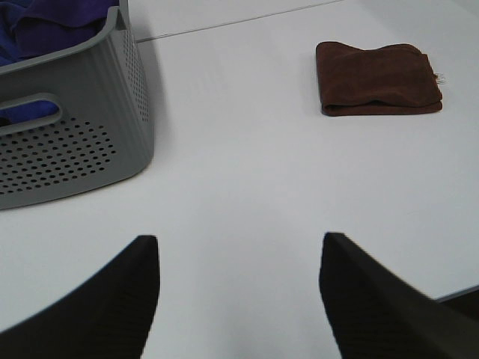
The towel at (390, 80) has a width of 16cm.
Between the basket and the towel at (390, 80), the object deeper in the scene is the towel.
